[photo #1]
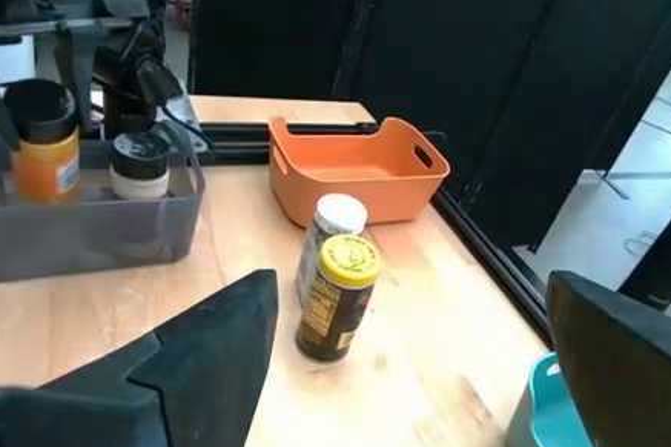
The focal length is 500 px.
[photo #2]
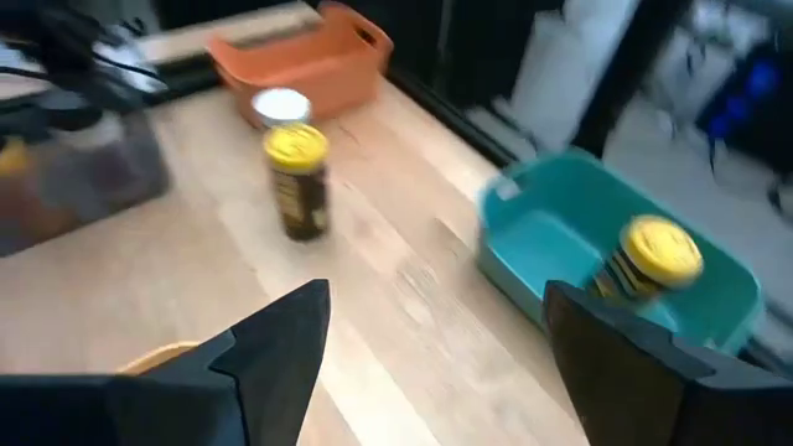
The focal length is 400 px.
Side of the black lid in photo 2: left.
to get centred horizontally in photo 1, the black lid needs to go right.
